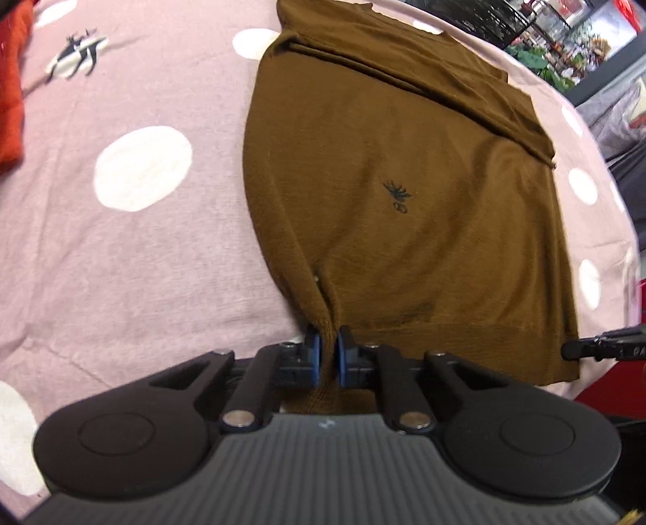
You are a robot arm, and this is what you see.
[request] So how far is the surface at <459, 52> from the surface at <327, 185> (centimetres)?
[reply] 41.0 cm
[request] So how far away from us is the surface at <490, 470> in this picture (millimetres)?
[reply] 40 mm
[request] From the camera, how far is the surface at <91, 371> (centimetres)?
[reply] 11.0 cm
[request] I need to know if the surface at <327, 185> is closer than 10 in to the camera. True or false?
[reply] true
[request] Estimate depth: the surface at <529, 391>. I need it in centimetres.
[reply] 6.2 cm
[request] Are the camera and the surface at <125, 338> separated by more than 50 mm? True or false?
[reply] true
